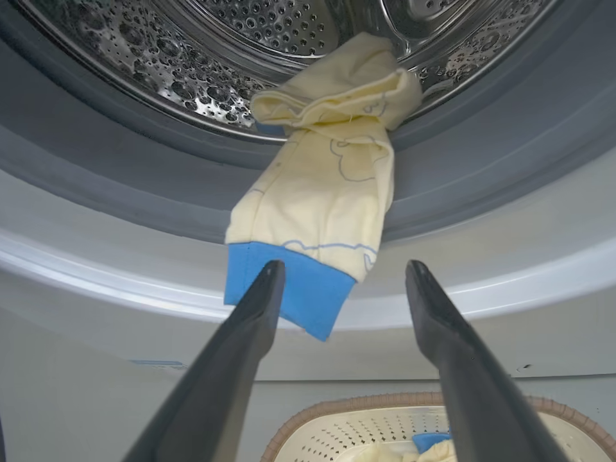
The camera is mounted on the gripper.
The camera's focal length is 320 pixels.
How far back from the lens is the spot at (475, 400)? Spell it out.
Six centimetres
What is the distance between the camera and the spot at (491, 220)? Spell it out.
Fourteen centimetres
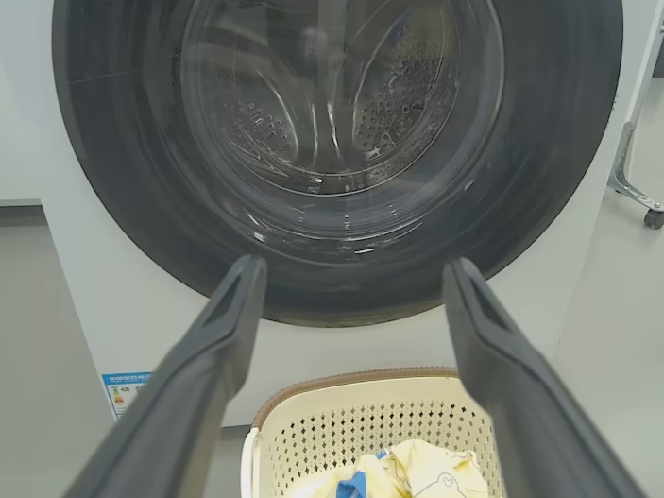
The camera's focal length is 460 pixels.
How far back from the lens is the spot at (304, 382)? Spell it out.
Fifty-five centimetres
What is the distance between the camera and the spot at (435, 419)? Spell it out.
Fifty-nine centimetres
